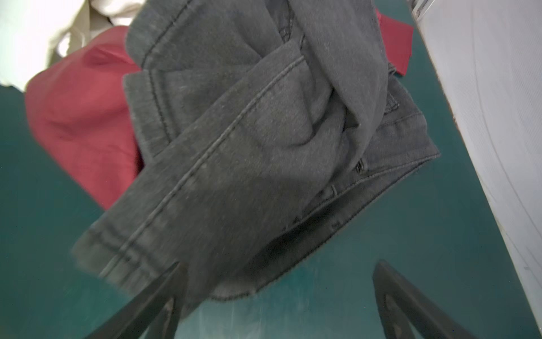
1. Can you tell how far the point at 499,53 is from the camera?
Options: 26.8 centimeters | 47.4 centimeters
26.8 centimeters
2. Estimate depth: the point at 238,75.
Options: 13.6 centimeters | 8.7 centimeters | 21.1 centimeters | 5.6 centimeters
13.6 centimeters
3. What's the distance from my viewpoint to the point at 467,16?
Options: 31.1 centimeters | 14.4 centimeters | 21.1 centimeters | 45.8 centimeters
31.1 centimeters
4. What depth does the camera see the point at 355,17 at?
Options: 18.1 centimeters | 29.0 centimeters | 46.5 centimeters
18.1 centimeters
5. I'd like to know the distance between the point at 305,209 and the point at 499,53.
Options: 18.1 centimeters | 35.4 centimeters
35.4 centimeters
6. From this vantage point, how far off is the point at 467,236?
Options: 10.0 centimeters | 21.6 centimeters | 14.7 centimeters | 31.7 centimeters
21.6 centimeters
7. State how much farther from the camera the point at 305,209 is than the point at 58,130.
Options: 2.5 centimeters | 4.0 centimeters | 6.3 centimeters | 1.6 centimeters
6.3 centimeters
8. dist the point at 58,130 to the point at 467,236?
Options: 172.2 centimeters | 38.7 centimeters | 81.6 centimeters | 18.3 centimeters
38.7 centimeters
